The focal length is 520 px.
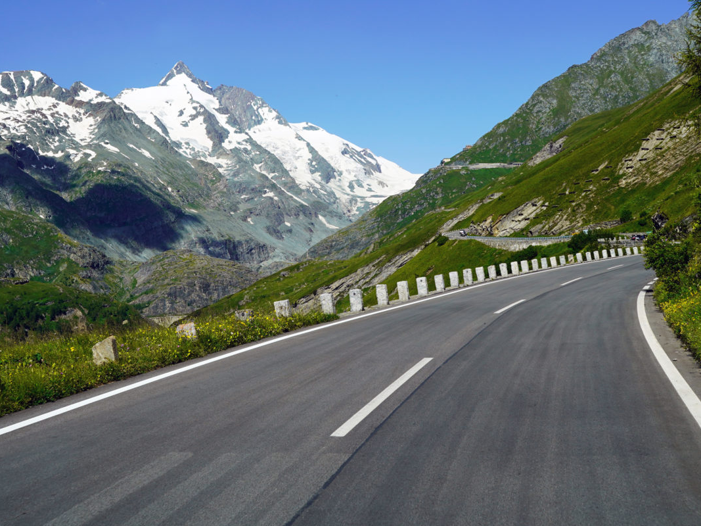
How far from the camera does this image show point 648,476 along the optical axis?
4.10 metres

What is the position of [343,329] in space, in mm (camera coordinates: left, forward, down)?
(155, 12729, 1602)

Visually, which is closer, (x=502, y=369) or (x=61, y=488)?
(x=61, y=488)

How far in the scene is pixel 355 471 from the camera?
4.27m

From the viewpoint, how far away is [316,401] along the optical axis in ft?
20.7

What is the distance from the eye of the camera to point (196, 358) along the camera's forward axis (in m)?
9.94

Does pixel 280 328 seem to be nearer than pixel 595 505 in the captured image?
No

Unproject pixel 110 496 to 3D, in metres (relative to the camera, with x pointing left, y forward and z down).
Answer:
(1.80, 4.01, 1.75)

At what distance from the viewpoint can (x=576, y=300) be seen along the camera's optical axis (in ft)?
55.9

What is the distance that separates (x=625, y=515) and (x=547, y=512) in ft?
1.72

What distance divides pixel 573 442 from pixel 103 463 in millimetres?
4249

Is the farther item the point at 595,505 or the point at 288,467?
the point at 288,467

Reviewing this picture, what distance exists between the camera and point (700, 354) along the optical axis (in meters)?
7.82

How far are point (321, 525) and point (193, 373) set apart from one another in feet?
17.5

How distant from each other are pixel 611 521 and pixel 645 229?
75503mm

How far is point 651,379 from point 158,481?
20.8 feet

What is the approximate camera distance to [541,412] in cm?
571

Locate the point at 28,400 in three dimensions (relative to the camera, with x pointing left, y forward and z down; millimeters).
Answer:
(4212, 7009, 1804)

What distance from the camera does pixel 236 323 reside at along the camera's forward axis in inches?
476

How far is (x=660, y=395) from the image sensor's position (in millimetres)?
6311

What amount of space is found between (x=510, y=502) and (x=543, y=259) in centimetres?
4063

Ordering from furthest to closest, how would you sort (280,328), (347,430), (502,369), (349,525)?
1. (280,328)
2. (502,369)
3. (347,430)
4. (349,525)

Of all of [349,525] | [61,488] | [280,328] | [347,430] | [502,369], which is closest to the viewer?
[349,525]
